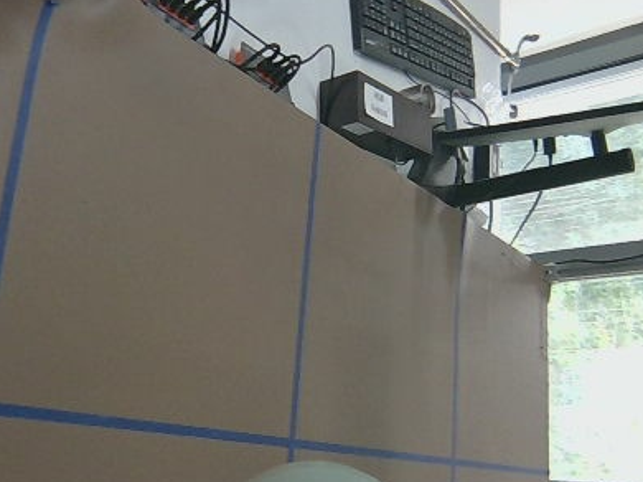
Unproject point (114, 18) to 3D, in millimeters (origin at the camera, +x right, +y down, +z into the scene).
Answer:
(-194, -209, 712)

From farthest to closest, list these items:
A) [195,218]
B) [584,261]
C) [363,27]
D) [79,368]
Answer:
[584,261] → [363,27] → [195,218] → [79,368]

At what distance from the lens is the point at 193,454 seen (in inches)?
28.64

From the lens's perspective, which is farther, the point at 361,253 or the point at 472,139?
the point at 472,139

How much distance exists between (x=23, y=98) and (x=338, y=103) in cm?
60.9

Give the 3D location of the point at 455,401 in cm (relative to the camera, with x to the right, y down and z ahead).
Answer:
(20.5, 24.7, 119.0)

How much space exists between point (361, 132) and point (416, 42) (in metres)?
0.335

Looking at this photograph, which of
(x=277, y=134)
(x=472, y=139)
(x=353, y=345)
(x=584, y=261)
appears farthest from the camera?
(x=584, y=261)

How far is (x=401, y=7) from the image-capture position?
4.552 ft

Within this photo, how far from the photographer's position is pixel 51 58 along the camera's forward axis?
0.648 m

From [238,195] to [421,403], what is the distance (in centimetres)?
45.8

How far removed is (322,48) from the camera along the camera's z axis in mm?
1176

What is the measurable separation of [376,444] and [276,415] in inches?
8.33

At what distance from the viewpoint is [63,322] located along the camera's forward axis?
0.624m

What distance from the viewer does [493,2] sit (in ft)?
5.928

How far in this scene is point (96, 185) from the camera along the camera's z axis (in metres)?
0.671

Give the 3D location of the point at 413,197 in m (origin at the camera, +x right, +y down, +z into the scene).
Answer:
(0.135, -0.065, 1.151)

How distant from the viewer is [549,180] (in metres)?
1.339

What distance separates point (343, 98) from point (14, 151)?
63.1 cm

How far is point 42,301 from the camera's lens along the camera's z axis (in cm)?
61.0

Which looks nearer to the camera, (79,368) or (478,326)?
(79,368)

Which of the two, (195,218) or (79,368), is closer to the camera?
(79,368)

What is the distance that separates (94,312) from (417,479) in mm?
597
